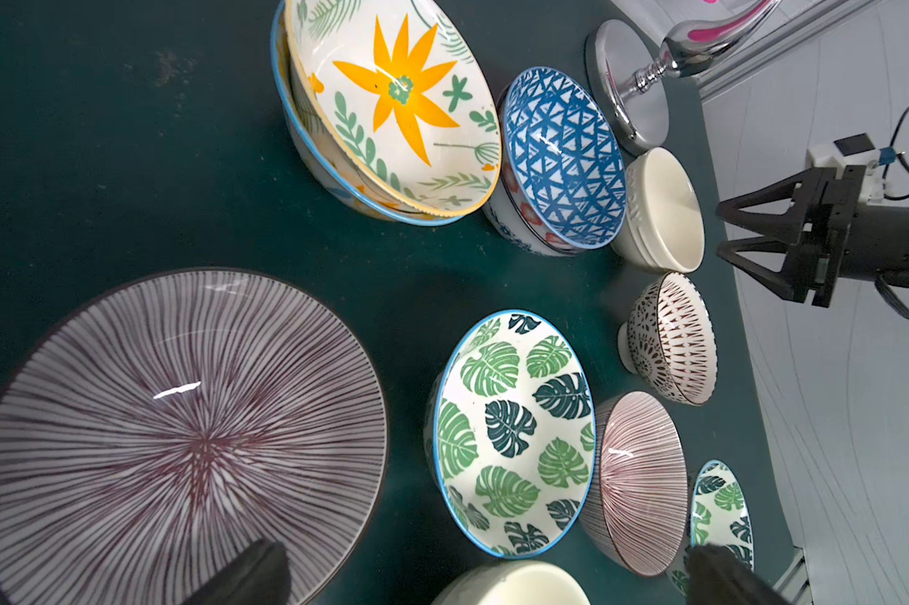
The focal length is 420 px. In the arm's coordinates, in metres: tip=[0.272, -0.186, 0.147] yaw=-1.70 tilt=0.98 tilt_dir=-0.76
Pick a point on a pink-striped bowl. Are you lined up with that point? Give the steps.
Pink-striped bowl: pixel (634, 514)
Where the gripper would land, going straight down: (335, 522)
Gap right in the picture ≈ 0.244 m
Gap up in the picture ≈ -0.018 m
Picture right, in the arm's axes = (cos(yaw), sin(yaw)) = (cos(-1.70), sin(-1.70)) = (-0.129, -0.992)
Picture up, in the arm's axes = (-sin(yaw), cos(yaw)) = (0.992, -0.129)
Move = gap right × picture right + gap up × picture up = 0.244 × (-0.129, -0.992) + (-0.018) × (0.992, -0.129) = (-0.049, -0.240) m
Goal = tip + move = (0.272, -0.186) + (-0.049, -0.240) = (0.223, -0.426) m
Distance to move = √((-0.049)² + (-0.240)²) = 0.245 m
Lined up (within 0.02 m)? 0.245 ≥ 0.02, so no
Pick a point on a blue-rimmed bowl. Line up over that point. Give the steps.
Blue-rimmed bowl: pixel (509, 423)
Where the gripper would land, going straight down: (335, 522)
Gap right in the picture ≈ 0.127 m
Gap up in the picture ≈ 0.043 m
Picture right, in the arm's axes = (cos(yaw), sin(yaw)) = (cos(-1.70), sin(-1.70)) = (-0.129, -0.992)
Picture up, in the arm's axes = (-sin(yaw), cos(yaw)) = (0.992, -0.129)
Move = gap right × picture right + gap up × picture up = 0.127 × (-0.129, -0.992) + 0.043 × (0.992, -0.129) = (0.026, -0.132) m
Goal = tip + move = (0.272, -0.186) + (0.026, -0.132) = (0.298, -0.318) m
Distance to move = √(0.026² + (-0.132)²) = 0.135 m
Lined up before the move (within 0.02 m)? 0.135 ≥ 0.02, so no
